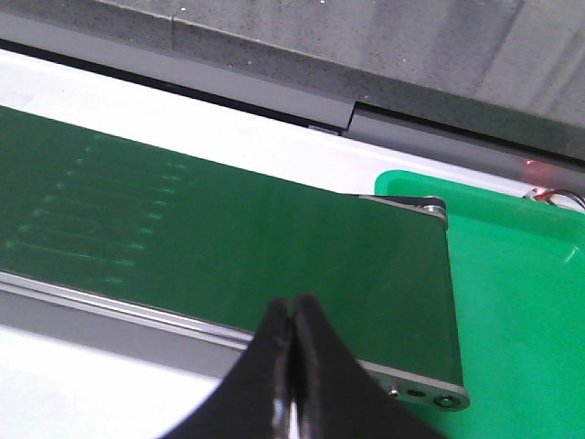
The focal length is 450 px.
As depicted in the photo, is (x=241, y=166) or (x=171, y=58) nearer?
(x=241, y=166)

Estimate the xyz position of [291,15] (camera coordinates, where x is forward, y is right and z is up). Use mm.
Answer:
(550, 2, 235)

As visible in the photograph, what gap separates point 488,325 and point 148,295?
28.8cm

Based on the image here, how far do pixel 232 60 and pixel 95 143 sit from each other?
7.97 inches

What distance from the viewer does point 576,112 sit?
51.4 centimetres

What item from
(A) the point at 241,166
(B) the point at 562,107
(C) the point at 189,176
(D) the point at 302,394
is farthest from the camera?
(B) the point at 562,107

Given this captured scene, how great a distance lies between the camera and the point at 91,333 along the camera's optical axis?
0.33 meters

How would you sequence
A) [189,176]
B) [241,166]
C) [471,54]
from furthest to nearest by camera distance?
1. [471,54]
2. [241,166]
3. [189,176]

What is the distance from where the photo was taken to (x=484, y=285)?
1.395 ft

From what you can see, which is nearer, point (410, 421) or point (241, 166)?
point (410, 421)

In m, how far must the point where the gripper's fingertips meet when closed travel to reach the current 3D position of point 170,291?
0.19

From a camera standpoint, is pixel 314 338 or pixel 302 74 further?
pixel 302 74

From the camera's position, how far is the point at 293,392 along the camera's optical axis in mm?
93

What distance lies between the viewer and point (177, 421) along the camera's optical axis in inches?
11.58

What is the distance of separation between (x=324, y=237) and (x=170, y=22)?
1.005ft

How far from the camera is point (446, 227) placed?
1.232 ft

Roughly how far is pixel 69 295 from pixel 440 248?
266mm

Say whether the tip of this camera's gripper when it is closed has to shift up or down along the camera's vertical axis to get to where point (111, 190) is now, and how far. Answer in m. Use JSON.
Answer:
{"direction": "up", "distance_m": 0.045}

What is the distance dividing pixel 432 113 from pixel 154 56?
326 mm

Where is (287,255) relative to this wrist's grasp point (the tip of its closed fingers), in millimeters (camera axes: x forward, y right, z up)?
(207, -4, -2)

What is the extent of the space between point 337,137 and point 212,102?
0.529 ft

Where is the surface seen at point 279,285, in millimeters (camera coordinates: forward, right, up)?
(304, -7, -52)

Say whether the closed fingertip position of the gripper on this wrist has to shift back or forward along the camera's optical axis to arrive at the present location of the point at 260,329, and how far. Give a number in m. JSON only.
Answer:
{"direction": "back", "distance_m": 0.023}

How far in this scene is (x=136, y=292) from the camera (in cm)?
28.0

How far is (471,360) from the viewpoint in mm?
365

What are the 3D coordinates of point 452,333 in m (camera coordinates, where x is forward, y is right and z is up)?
(0.302, 0.108, -0.083)

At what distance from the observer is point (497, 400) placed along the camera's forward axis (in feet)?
1.13
